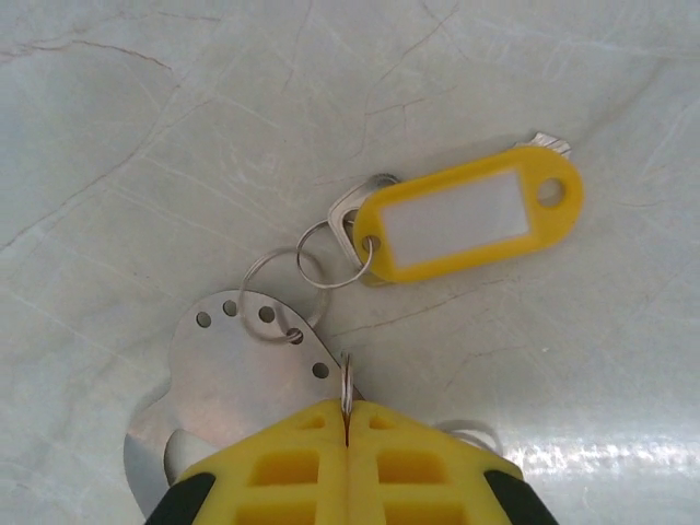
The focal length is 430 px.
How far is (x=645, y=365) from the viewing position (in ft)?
0.306

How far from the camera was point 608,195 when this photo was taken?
0.295ft

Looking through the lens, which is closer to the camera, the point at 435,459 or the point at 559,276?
the point at 435,459

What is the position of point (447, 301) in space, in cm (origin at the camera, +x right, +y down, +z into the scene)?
(2.4, 0.9, 10.1)

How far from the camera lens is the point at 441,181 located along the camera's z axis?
0.093 metres

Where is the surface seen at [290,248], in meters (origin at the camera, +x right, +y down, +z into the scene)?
(-0.013, -0.004, 0.107)

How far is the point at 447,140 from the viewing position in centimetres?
9.5

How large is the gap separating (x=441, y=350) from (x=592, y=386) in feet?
0.112

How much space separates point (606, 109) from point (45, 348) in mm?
161

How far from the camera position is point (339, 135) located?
0.328 feet

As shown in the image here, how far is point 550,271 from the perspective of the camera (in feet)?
0.311

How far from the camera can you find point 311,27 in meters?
0.098

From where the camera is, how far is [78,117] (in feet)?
0.374

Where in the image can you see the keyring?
(235,366)

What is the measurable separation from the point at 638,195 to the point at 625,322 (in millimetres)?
27

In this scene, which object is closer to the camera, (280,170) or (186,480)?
(186,480)

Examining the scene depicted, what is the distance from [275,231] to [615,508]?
10.4 cm
